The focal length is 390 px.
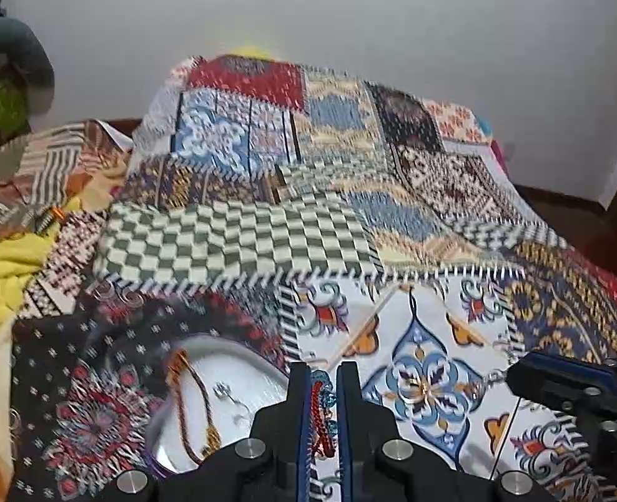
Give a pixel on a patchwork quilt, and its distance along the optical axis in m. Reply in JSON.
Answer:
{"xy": [419, 312], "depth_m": 0.298}

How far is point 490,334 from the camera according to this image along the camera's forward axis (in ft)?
0.990

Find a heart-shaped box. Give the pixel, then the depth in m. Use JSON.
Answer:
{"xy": [225, 368], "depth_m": 0.231}

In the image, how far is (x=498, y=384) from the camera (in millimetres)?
272

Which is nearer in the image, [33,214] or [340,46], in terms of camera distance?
[33,214]

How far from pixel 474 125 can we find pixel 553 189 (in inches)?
57.29

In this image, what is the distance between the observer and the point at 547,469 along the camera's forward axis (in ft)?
0.656

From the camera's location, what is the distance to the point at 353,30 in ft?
4.327

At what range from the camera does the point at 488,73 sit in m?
1.434

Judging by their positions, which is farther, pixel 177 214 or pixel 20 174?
pixel 20 174

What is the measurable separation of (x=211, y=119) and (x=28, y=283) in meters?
0.387

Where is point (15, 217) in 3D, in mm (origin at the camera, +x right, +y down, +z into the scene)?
(-603, -80, 619)

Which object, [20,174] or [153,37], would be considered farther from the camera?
[153,37]

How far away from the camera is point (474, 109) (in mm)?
1559

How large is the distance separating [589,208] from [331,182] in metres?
2.220

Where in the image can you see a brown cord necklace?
[191, 407]

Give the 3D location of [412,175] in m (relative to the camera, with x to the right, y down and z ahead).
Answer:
(0.187, -0.139, 0.673)

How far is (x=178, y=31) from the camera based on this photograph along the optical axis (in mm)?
1254

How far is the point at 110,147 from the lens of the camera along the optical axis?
87.0 cm

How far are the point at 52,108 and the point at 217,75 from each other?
1210 millimetres
